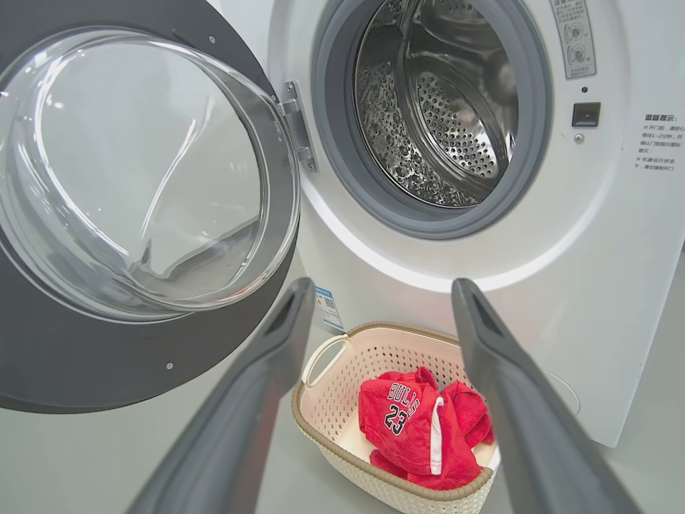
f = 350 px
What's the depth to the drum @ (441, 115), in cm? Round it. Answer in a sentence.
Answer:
The distance between the lens and the drum @ (441, 115) is 70 centimeters.
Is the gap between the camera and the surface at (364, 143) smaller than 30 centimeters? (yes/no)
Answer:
No.
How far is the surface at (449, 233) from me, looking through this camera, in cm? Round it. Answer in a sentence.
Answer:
The estimated depth of the surface at (449, 233) from the camera is 44 centimeters.
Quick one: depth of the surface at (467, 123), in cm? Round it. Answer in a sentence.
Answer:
The estimated depth of the surface at (467, 123) from the camera is 67 centimeters.
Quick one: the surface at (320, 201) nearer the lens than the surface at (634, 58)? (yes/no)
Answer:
No.
